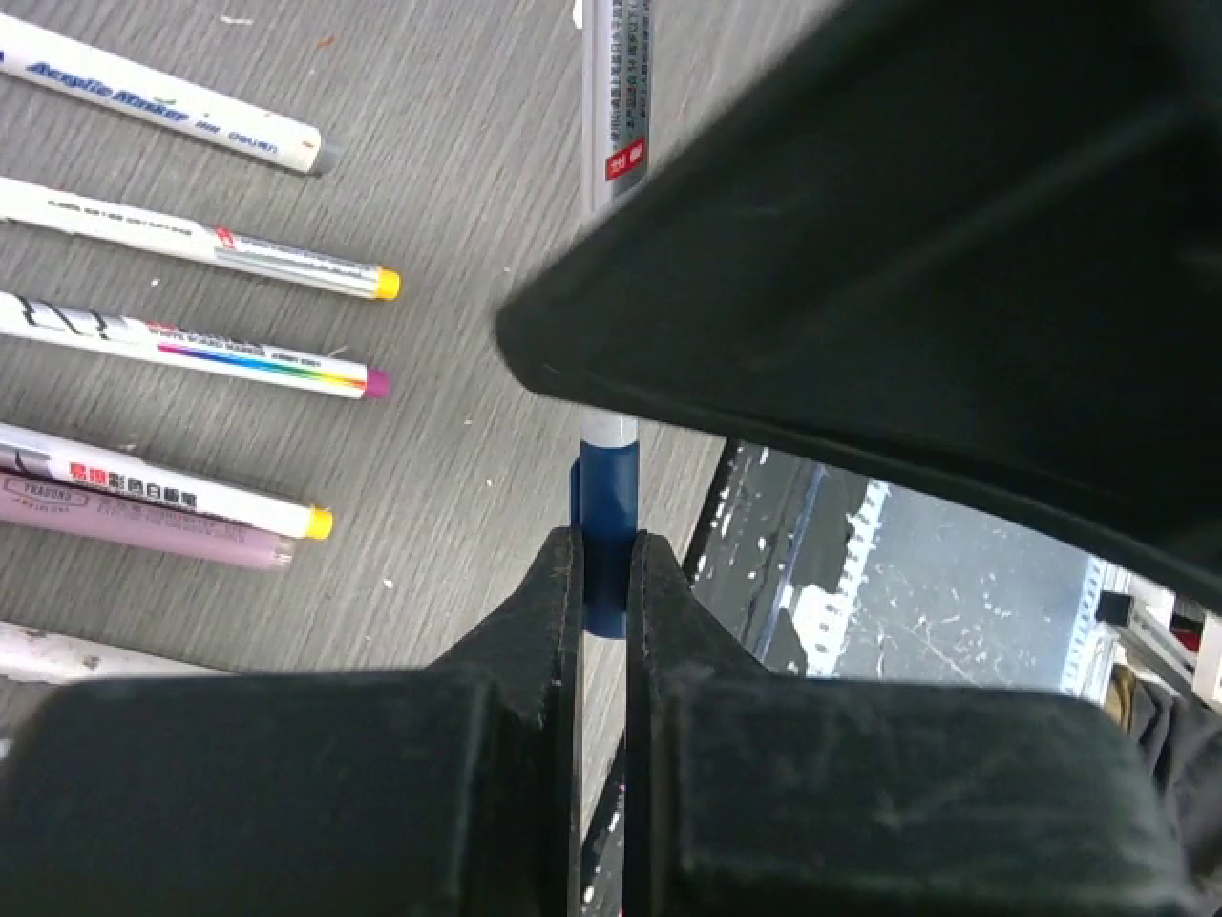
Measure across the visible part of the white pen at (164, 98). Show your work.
Actual span ≈ 1.3 cm
Edge pixels: (155, 124), (172, 77)
Apparent span = sqrt((172 - 155)^2 + (124 - 77)^2) = 50 px
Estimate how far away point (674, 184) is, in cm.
8.6
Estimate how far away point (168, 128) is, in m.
0.200
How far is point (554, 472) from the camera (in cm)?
28.8
